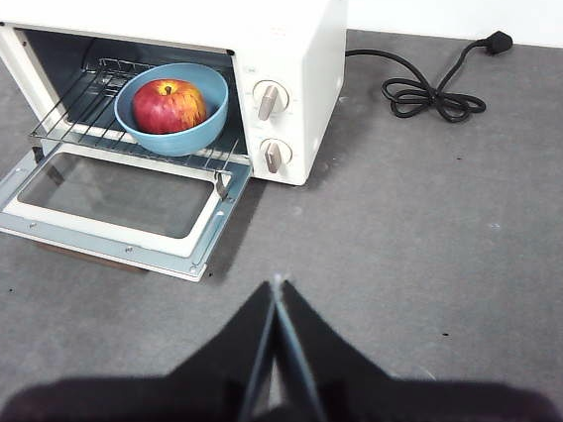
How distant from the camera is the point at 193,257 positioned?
453mm

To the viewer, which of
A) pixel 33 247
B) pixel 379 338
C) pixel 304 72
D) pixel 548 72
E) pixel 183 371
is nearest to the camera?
pixel 183 371

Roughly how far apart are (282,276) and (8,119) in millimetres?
503

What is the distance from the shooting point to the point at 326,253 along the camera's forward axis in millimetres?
499

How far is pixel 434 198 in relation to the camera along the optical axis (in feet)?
1.76

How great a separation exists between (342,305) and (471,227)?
17.8 cm

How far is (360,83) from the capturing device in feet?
2.23

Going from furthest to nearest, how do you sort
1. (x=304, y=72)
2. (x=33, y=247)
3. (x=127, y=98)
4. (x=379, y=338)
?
(x=33, y=247) > (x=127, y=98) > (x=379, y=338) > (x=304, y=72)

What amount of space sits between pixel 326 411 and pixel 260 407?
0.107ft

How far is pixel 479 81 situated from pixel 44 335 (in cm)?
65.6

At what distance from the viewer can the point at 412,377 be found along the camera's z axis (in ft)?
1.35

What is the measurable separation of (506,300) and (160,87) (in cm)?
41.1

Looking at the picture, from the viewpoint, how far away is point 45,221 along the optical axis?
49.3cm

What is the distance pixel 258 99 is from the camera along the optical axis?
0.44m

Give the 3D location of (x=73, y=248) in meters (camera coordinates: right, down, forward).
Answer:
(-0.218, 0.039, 0.469)

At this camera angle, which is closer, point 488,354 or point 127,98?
point 488,354

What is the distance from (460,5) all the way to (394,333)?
0.54 m

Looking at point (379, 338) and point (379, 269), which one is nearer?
point (379, 338)

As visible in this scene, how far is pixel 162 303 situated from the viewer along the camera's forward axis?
473 mm

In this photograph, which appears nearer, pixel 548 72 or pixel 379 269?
pixel 379 269

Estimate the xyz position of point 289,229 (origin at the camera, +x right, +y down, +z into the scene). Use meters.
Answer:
(0.010, 0.022, 0.523)

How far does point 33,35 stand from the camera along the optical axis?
0.50 metres

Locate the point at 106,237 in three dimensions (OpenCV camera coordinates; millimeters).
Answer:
(-186, 28, 474)
